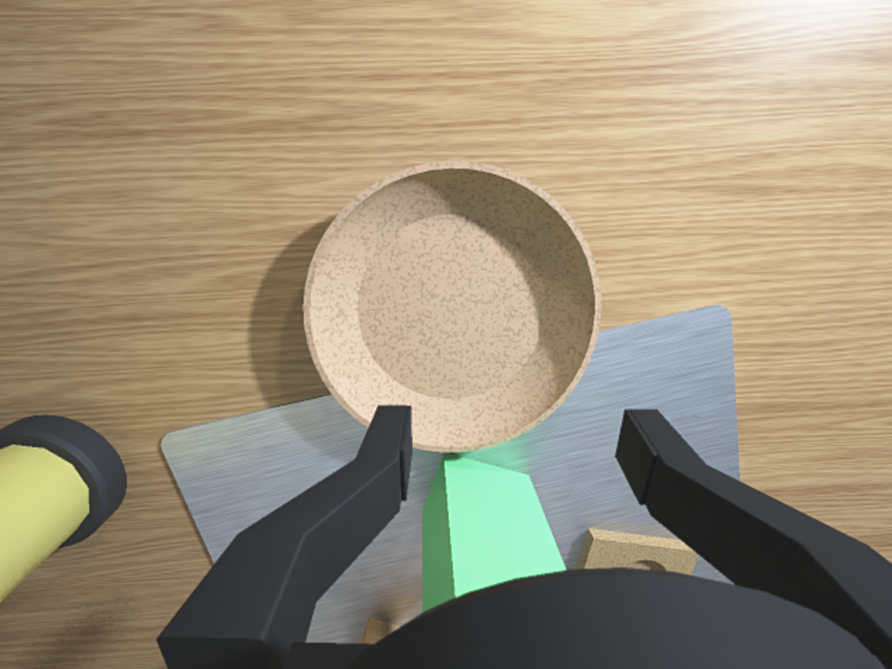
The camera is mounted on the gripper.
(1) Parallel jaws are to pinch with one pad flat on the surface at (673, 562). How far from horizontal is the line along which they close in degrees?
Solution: 89
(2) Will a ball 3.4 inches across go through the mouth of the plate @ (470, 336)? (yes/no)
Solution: yes
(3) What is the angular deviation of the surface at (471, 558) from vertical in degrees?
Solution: 0
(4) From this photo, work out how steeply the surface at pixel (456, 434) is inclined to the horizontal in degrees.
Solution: 46
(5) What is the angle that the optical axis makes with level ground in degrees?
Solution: 74
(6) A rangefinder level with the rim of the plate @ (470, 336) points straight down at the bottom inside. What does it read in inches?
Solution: 0.8
